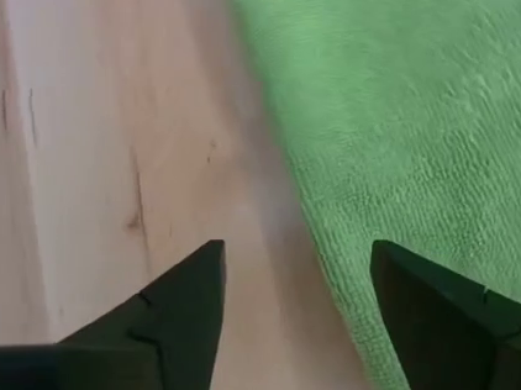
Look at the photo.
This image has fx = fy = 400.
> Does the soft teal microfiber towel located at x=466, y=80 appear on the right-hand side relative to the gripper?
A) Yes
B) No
A
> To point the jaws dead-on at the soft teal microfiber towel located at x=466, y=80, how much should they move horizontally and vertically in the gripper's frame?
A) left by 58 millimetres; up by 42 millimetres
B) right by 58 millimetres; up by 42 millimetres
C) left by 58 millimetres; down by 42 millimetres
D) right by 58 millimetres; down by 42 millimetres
B
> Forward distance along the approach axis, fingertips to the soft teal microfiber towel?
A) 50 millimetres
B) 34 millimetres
A
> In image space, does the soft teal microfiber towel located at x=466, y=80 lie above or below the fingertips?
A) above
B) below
A
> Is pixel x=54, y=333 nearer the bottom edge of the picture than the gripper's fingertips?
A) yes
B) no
A
